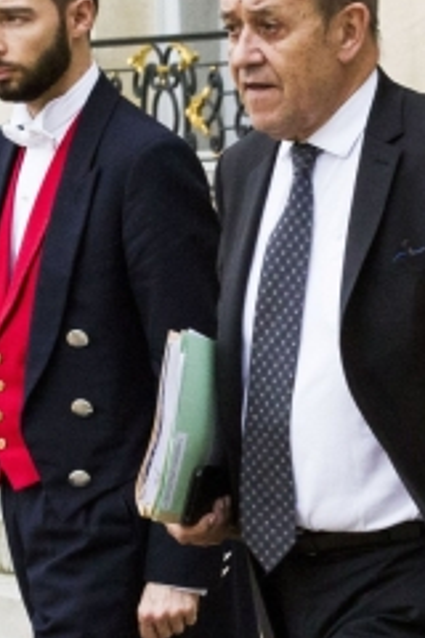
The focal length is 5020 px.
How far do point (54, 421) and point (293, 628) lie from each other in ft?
2.83

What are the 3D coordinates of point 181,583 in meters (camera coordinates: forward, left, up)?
(8.11, 0.05, -0.43)

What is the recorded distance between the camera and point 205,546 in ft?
26.2

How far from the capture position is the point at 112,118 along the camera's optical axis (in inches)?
332

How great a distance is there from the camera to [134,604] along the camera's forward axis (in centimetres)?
829

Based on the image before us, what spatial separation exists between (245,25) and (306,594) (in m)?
0.86

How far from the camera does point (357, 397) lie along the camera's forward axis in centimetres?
733

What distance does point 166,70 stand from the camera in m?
20.1

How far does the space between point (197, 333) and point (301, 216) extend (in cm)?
33

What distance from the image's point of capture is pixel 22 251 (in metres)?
8.40

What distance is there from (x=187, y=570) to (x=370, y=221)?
94 cm

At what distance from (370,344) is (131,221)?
1.03 m

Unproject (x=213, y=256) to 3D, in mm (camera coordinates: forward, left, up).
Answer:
(8328, -2, 103)

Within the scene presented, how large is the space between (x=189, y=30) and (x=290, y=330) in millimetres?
13269

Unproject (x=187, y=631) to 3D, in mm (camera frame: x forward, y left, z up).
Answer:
(8385, 42, -522)

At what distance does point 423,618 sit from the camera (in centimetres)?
735

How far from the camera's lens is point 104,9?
20.7 m

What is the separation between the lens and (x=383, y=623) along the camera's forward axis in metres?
7.36
